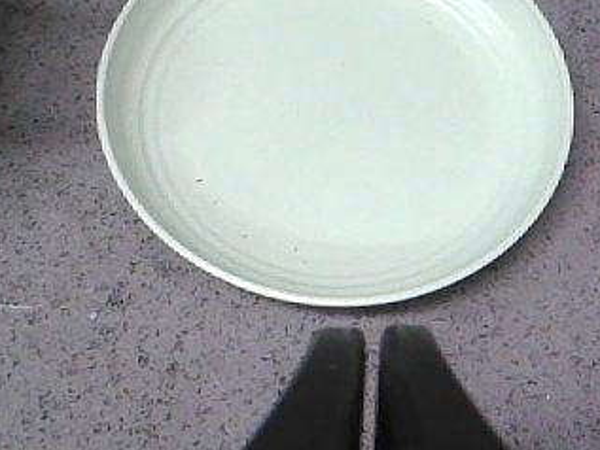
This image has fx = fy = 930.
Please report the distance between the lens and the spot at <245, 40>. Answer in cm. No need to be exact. About 42 centimetres.
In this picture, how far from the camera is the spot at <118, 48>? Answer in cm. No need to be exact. About 40 centimetres.
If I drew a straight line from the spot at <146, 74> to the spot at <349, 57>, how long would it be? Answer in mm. About 89 millimetres.
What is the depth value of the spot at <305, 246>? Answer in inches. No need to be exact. About 15 inches.
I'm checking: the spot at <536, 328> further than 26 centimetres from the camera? Yes.
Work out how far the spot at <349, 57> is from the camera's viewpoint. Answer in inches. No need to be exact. About 16 inches.
